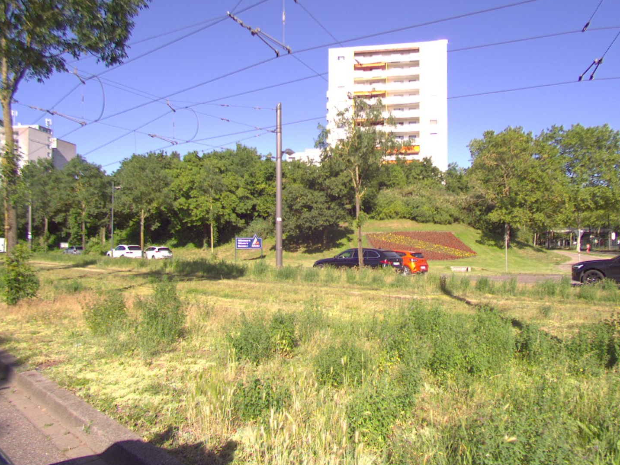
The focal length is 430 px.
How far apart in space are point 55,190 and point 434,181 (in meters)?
43.1

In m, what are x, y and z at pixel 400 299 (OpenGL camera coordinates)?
(2.33, -1.66, -10.92)

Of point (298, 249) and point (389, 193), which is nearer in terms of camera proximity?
point (298, 249)

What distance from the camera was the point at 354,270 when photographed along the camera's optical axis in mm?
16246

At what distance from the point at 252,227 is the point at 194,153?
10.4 metres

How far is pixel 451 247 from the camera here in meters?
39.3

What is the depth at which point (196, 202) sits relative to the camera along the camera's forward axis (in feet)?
149

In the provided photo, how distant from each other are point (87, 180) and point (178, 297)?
113 feet

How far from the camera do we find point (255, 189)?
4972 cm

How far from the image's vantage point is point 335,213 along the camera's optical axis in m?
37.1

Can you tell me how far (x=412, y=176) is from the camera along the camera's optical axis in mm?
56301

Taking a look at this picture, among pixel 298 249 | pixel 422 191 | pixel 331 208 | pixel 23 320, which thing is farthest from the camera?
pixel 422 191

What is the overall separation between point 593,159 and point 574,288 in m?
60.7

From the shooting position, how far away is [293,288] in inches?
538

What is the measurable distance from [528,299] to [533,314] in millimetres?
3108

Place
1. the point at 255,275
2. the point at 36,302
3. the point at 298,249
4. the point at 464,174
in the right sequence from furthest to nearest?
the point at 464,174 > the point at 298,249 > the point at 255,275 > the point at 36,302

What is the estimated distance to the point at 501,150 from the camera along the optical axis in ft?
130

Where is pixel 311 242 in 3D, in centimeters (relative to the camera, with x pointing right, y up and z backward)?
(21, -93, -4334)

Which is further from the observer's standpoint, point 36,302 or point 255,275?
point 255,275

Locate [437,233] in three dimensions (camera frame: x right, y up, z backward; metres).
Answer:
(13.12, -0.11, -43.80)

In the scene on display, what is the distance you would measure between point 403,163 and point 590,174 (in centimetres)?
2921

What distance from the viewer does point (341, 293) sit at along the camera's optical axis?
489 inches
